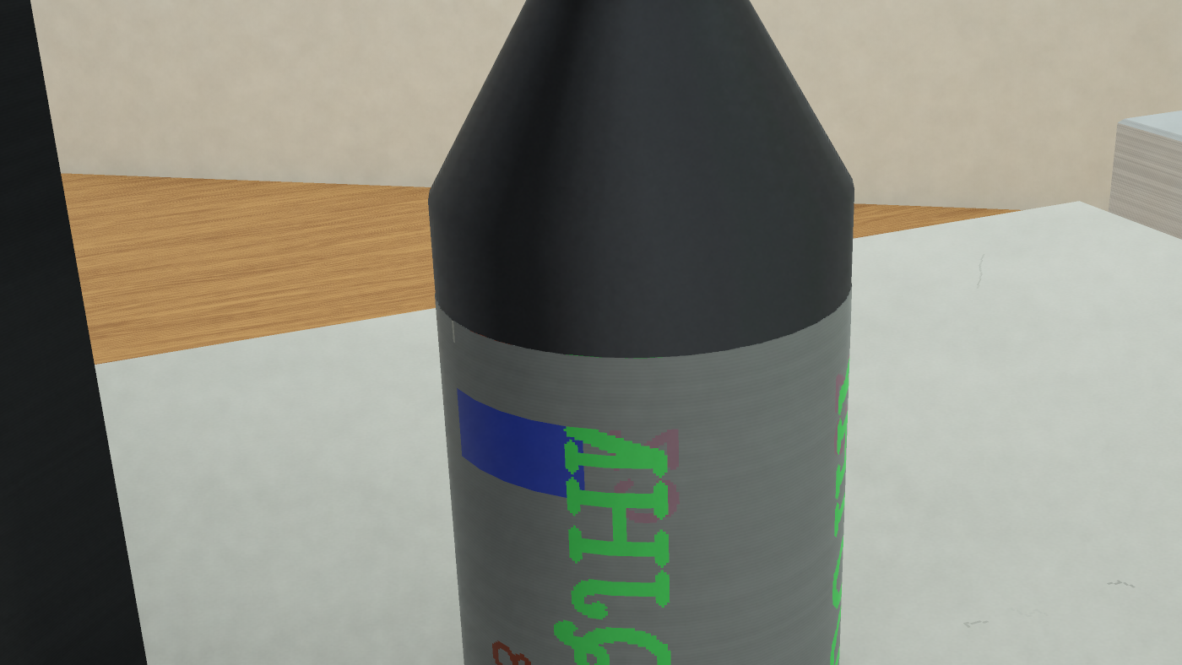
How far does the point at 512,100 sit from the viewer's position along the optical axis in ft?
0.581

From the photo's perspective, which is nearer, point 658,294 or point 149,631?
point 658,294

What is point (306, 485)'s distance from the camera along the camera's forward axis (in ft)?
1.048

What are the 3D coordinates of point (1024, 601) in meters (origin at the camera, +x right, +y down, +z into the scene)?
(0.080, 0.050, 0.266)

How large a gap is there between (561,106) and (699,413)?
1.60 inches

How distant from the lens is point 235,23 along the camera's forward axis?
2.987m

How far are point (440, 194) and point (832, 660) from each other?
0.288 ft

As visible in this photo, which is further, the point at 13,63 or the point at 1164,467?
the point at 1164,467

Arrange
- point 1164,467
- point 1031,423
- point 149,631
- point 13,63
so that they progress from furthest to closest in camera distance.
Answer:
point 1031,423, point 1164,467, point 149,631, point 13,63

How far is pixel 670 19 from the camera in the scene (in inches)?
6.76

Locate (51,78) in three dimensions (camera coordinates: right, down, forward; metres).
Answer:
(-1.183, -0.556, 3.146)

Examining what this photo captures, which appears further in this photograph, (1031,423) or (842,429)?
(1031,423)

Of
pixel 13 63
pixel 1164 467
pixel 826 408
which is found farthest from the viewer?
pixel 1164 467

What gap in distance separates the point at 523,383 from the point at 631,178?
0.097 feet

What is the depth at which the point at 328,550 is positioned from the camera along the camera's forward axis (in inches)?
11.52

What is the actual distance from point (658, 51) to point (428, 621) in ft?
0.443

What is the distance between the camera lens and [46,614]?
6.71 inches

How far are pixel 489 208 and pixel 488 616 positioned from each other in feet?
0.194

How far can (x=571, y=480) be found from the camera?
7.10 inches

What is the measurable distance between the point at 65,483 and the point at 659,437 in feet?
0.234

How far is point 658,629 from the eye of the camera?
186 millimetres

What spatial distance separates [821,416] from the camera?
0.614 ft

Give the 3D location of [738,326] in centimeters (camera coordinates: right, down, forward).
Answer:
(1.8, -0.1, 17.3)
